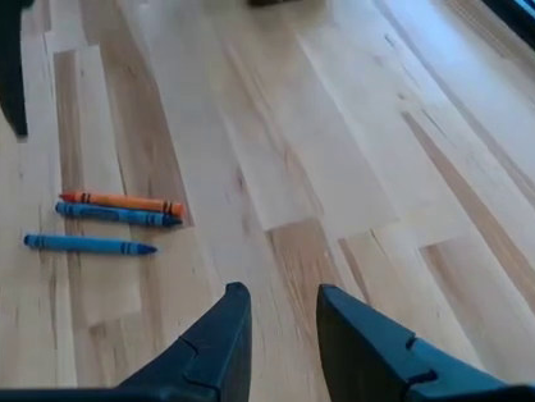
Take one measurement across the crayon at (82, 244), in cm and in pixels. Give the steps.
Physical size ≈ 9.2 cm
Opposite edges: (23, 241), (156, 249)
Size in the image = √((156 − 23)² + (249 − 241)²) = 133 px
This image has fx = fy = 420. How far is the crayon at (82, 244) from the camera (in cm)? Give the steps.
Depth = focal length × physical size ÷ size in the image = 420 × 9.2 ÷ 133 = 29.1 cm
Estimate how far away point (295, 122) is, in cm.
33.0
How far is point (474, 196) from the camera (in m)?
0.285
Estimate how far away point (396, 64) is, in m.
0.357
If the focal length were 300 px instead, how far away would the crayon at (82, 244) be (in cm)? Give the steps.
Depth = focal length × physical size ÷ size in the image = 300 × 9.2 ÷ 133 = 20.8 cm
